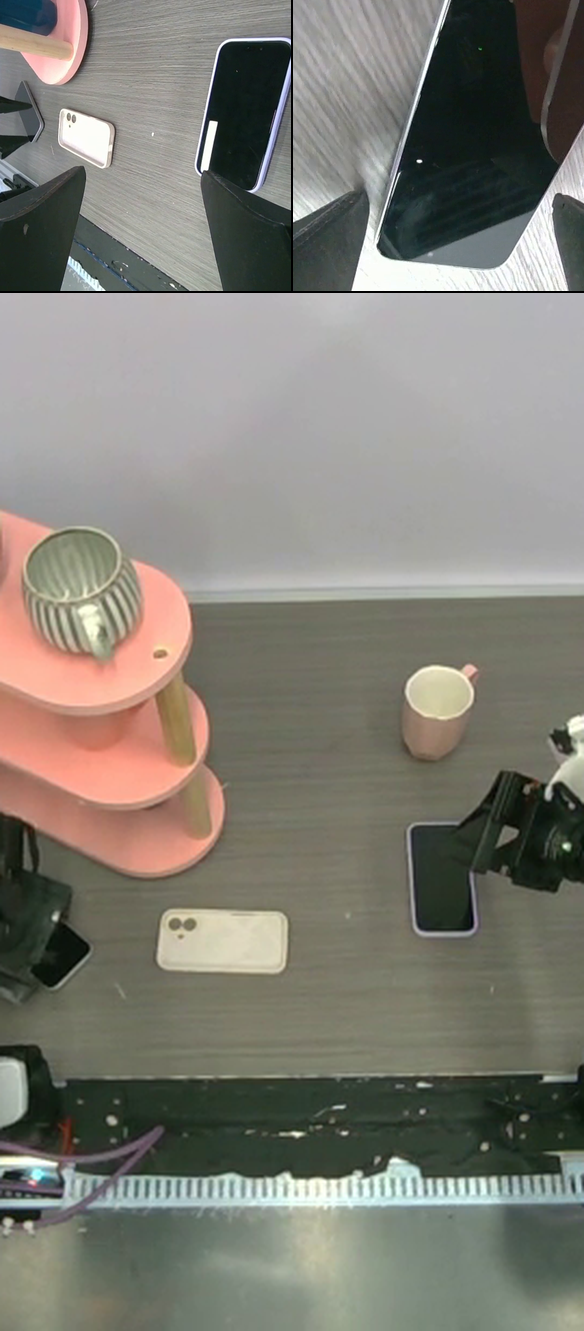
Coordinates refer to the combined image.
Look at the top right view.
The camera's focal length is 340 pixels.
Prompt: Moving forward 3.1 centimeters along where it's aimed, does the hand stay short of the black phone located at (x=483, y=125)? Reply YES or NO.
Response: NO

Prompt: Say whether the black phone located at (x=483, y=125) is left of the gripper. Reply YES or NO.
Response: NO

